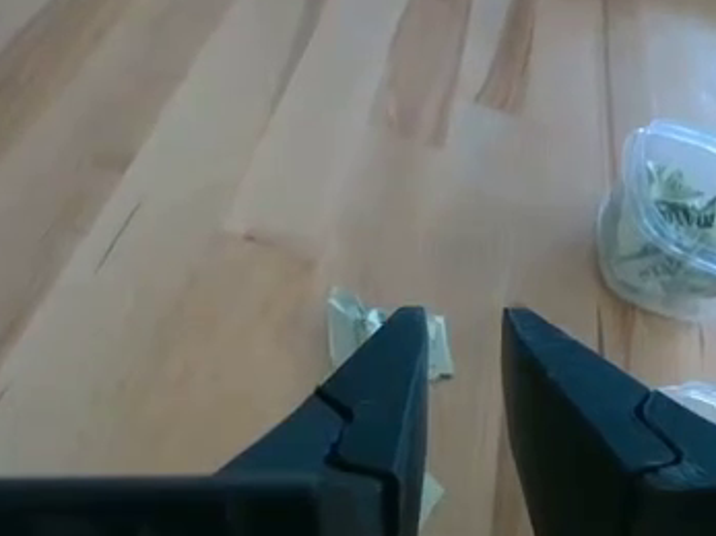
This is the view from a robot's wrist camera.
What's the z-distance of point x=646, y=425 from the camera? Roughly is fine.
Point x=646, y=425 is at a depth of 7 cm.
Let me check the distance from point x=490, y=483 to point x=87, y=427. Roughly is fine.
The Euclidean distance from point x=490, y=483 to point x=87, y=427 measures 14 cm.
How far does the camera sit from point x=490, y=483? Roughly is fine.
From where the picture was taken, point x=490, y=483 is about 25 cm away.
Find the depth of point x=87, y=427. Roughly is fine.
Point x=87, y=427 has a depth from the camera of 23 cm.
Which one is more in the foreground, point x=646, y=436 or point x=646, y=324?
Out of point x=646, y=436 and point x=646, y=324, closest to the camera is point x=646, y=436.
